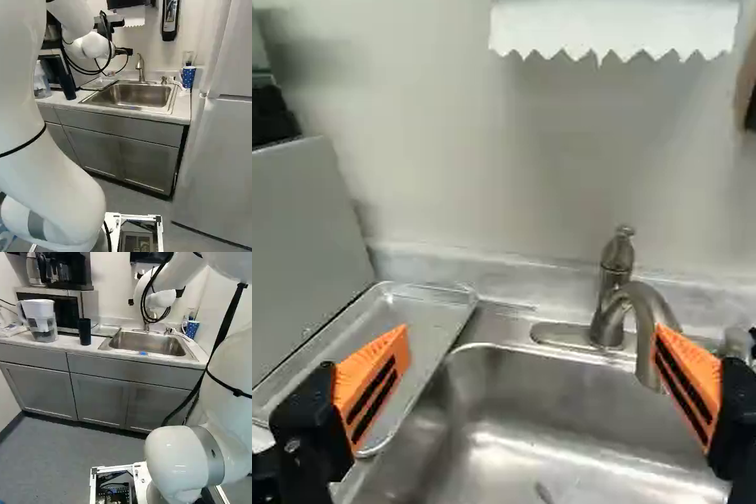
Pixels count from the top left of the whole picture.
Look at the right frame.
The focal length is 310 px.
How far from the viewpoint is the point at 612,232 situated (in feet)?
1.755

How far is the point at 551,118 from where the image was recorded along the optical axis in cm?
47.7

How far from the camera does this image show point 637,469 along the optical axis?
0.507m

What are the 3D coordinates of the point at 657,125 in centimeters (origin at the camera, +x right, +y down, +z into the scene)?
(22.4, -18.5, 43.8)

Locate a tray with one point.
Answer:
(381, 329)

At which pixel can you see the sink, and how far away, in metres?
(554, 455), 0.545 metres

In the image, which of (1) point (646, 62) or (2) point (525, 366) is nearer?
(1) point (646, 62)

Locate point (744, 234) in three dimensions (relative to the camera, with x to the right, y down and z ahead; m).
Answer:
(0.389, -0.030, 0.469)

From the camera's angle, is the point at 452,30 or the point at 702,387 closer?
the point at 702,387

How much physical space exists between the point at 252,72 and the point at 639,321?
603mm

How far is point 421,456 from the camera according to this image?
1.568 feet

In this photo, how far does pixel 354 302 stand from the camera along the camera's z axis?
61.9 cm

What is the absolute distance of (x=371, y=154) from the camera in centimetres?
60.1

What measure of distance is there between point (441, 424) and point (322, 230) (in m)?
0.389

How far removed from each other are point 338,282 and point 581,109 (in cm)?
51.0

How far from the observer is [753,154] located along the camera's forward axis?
415 mm

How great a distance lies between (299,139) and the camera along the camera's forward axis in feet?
1.598

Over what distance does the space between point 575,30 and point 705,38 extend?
10.3 cm

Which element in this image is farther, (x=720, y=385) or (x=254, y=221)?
(x=254, y=221)
